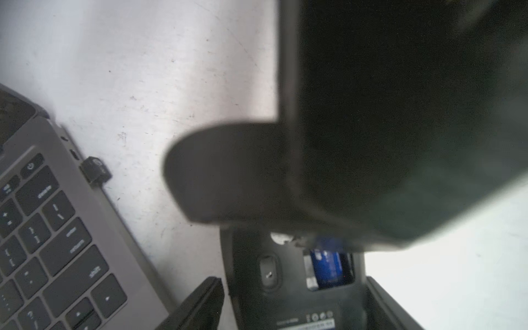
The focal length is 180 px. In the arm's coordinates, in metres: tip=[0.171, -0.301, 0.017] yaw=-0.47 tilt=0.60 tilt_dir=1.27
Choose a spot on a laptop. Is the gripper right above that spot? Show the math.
Laptop: at (79, 280)
Going straight down, the gripper lands at: (274, 269)
Gap right in the image ≈ -0.114 m
Gap up in the image ≈ -0.007 m
Image right, in the arm's axes = (cos(yaw), sin(yaw)) = (cos(-0.47), sin(-0.47)) = (0.892, -0.453)
Image up, in the arm's axes = (-sin(yaw), cos(yaw)) = (0.453, 0.892)
Move = gap right × image right + gap up × image up = -0.114 × (0.892, -0.453) + (-0.007) × (0.453, 0.892) = (-0.105, 0.045) m
Goal = tip + move = (0.171, -0.301) + (-0.105, 0.045) = (0.066, -0.256) m
Length of the move = √((-0.105)² + 0.045²) = 0.114 m
Lined up (within 0.02 m)? 0.114 ≥ 0.02, so no
